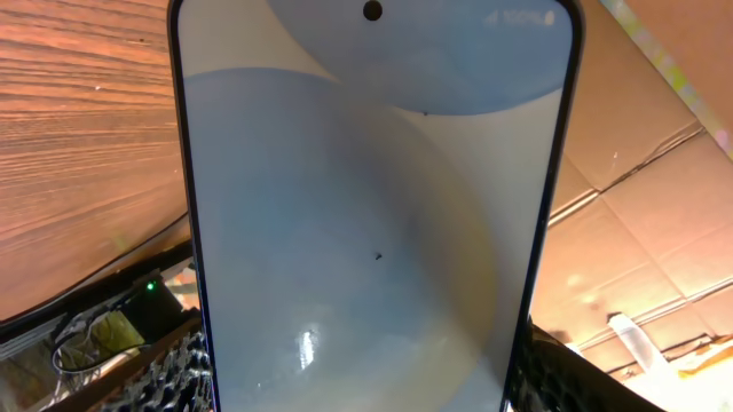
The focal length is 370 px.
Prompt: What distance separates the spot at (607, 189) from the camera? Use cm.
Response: 79.5 centimeters or so.

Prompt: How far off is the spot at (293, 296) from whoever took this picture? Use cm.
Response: It's about 8.3 centimeters away.

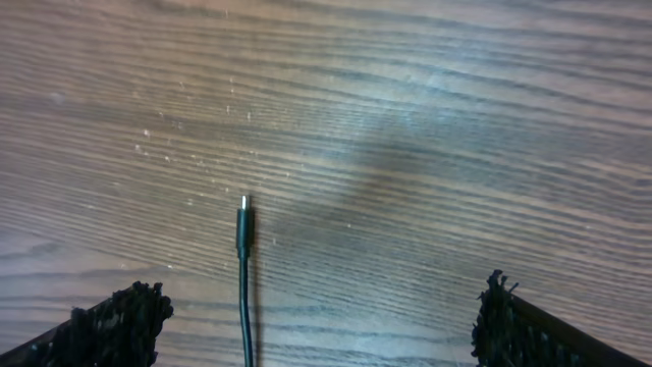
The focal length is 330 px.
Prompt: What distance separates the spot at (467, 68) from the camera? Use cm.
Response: 15.7 centimeters or so.

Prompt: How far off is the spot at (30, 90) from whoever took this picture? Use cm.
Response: It's about 20.6 centimeters away.

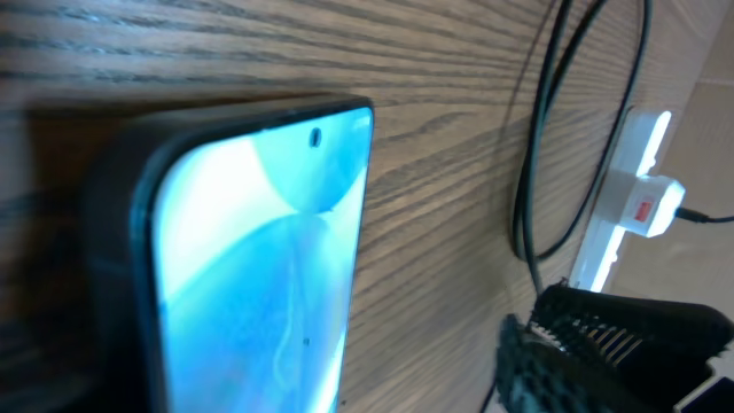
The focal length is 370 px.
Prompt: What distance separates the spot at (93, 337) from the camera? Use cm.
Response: 7.4 centimeters or so.

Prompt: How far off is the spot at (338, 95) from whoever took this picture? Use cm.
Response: It's about 9.4 centimeters away.

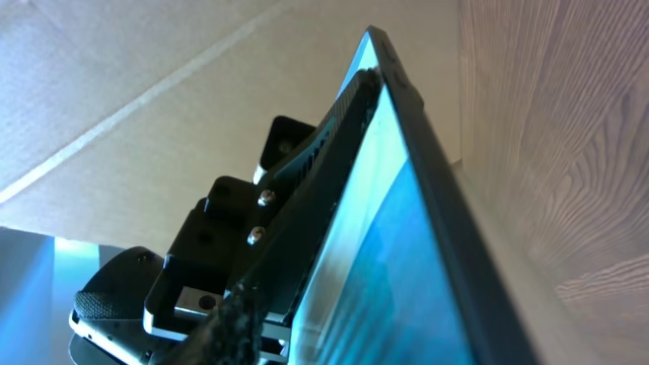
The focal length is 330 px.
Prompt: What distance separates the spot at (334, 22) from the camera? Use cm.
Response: 42.5 centimeters or so.

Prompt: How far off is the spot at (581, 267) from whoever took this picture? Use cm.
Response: It's about 55.6 centimeters away.

